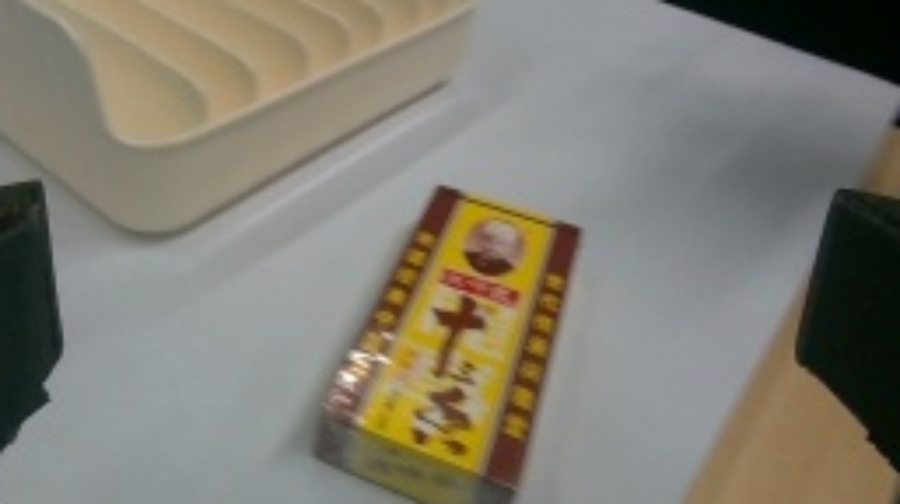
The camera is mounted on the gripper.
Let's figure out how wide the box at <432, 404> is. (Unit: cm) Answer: A grasp on the box at <432, 404> requires a jaw opening of about 5.7 centimeters.
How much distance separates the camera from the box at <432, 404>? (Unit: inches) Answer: The box at <432, 404> sits 8.5 inches from the camera.
